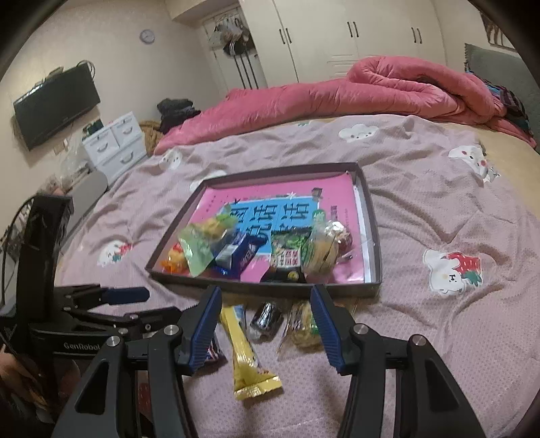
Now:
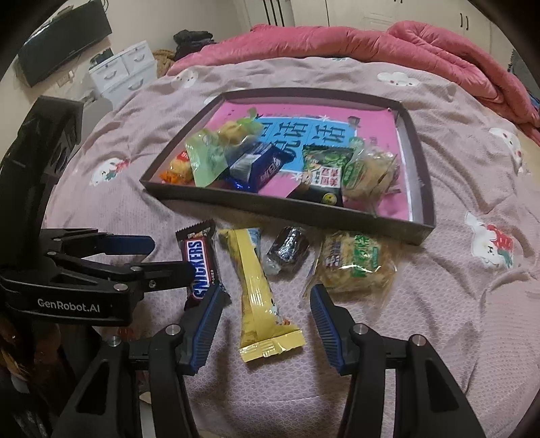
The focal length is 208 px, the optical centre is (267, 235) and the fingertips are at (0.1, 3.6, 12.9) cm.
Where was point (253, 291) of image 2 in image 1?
[239, 352]
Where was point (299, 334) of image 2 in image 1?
[277, 379]
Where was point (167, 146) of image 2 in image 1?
[164, 237]
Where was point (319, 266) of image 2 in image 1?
[289, 329]
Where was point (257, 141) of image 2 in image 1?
[235, 231]
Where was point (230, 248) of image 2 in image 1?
[222, 322]
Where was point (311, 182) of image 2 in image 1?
[277, 265]
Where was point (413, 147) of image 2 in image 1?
[368, 208]
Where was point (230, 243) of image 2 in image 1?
[221, 319]
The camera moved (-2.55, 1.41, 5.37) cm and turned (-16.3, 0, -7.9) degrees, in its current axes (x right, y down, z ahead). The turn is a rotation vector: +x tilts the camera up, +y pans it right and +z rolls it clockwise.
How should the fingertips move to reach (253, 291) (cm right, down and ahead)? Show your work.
Match in image 1: (239, 352)
Lens distortion: too large to triangulate
Depth: about 12.4 cm
Right of the camera = (x - centre x) * depth / focal length = (253 - 267) * 12.4 / 208 = -0.8 cm
Down from the camera = (y - centre y) * depth / focal length = (291 - 235) * 12.4 / 208 = 3.3 cm
Offset = (right, down, depth) - fingertips = (-0.8, 3.3, 12.4) - (0.1, 3.6, 12.9) = (-0.9, -0.3, -0.5) cm
Between the fingers? yes
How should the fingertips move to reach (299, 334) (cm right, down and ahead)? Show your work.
Match in image 1: (277, 379)
Lens distortion: too large to triangulate
Depth: about 11.8 cm
Right of the camera: about 2.0 cm
Down from the camera: about 6.2 cm
Offset = (right, down, depth) - fingertips = (2.0, 6.2, 11.8) - (0.1, 3.6, 12.9) = (1.9, 2.6, -1.1) cm
Between the fingers? no
